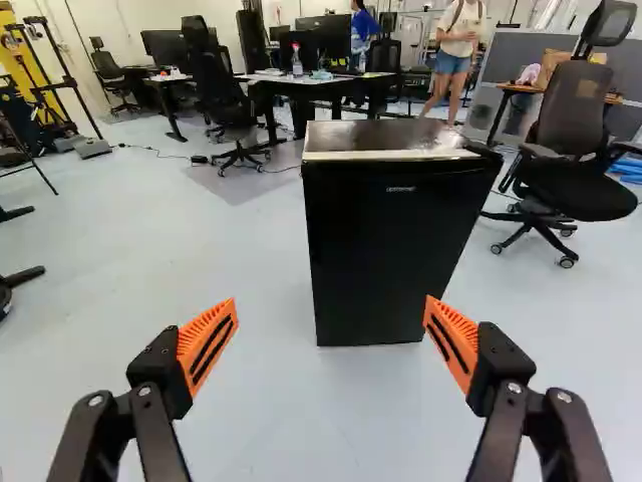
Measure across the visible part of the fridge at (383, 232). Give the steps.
Physical size ≈ 45.7 cm
Opposite edges: (306, 234), (472, 230)
Size in the image = √((472 − 306)² + (234 − 230)²) = 166 px
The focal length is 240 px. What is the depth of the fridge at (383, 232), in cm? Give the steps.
Distance = focal length × physical size ÷ size in the image = 240 × 45.7 ÷ 166 = 66.1 cm
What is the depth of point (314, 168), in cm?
54.3
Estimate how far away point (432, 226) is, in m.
0.644
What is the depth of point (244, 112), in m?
1.932
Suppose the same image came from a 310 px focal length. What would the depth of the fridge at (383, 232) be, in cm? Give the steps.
Distance = focal length × physical size ÷ size in the image = 310 × 45.7 ÷ 166 = 85.3 cm
